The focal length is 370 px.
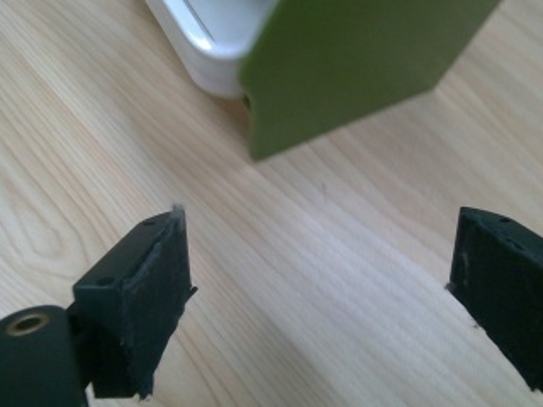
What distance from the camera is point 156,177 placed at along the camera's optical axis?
0.553 feet

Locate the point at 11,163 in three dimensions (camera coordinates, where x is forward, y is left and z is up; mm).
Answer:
(161, 110, 17)

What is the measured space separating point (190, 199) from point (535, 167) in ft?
0.656

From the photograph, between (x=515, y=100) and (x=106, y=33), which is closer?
(x=106, y=33)

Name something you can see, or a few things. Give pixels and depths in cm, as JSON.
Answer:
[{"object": "green lid", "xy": [355, 58], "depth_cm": 14.7}, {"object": "white box", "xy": [201, 43], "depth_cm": 12.1}]

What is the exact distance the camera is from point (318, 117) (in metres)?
0.174

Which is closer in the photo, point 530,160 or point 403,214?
point 403,214

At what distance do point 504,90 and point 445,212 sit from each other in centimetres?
11.4

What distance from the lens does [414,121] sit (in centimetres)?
21.0

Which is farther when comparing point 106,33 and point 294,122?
point 106,33

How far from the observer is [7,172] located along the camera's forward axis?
0.159m

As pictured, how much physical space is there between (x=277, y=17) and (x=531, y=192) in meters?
0.182

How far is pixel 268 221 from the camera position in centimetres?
16.8

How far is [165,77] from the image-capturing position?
194mm

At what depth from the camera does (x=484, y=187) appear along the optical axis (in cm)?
19.9

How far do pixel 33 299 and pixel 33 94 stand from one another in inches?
3.86

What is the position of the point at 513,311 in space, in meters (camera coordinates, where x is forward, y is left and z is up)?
(0.072, -0.049, -0.022)

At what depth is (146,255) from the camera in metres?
0.075
